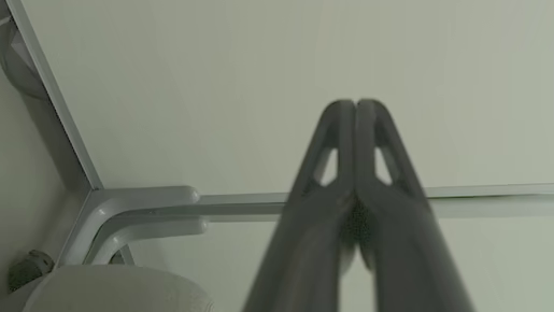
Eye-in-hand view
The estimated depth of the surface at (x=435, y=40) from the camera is 28 inches.
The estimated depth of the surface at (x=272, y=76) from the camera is 31 inches.
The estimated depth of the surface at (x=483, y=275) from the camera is 39 inches.
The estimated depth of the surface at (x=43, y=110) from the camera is 37 inches.
